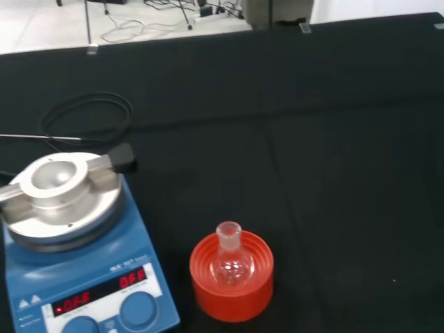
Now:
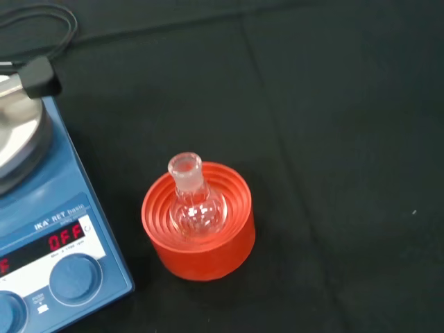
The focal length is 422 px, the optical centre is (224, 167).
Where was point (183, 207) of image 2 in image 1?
[222, 262]
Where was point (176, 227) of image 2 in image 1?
[214, 277]
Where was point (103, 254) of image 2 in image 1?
[160, 293]
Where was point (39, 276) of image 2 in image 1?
[112, 307]
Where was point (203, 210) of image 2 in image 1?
[235, 266]
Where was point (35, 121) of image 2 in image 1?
[117, 190]
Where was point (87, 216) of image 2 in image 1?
[149, 263]
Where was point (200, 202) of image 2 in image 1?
[234, 259]
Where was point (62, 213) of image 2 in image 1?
[131, 260]
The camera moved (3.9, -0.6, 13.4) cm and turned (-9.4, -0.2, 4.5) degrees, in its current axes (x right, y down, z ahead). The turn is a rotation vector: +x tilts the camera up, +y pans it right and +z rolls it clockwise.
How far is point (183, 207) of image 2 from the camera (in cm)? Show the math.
Same point in image 1: (222, 262)
Lens distortion: small
With the camera's turn undone = (222, 262) rotated by (9.4, 0.2, -4.5) degrees = (228, 191)
Shift in x = 228 - 183 = 45 px
Pixels from centre = 228 - 224 = 4 px
Depth = (focal length * move right - pixels from centre * move ahead) / shift = (422 * 3.9 - 4 * 13.4) / 45 = (1645.8 - 53.6) / 45 = 1592.2 / 45 = 35.4 cm
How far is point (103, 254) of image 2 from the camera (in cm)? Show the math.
Same point in image 1: (160, 293)
Lens distortion: small
With the camera's turn undone = (160, 293) rotated by (9.4, 0.2, -4.5) degrees = (171, 225)
Shift in x = 171 - 103 = 68 px
Pixels from centre = 171 - 224 = -53 px
Depth = (focal length * move right - pixels from centre * move ahead) / shift = (422 * 3.9 - (-53) * 13.4) / 68 = (1645.8 - (-710.2)) / 68 = 2356 / 68 = 34.6 cm
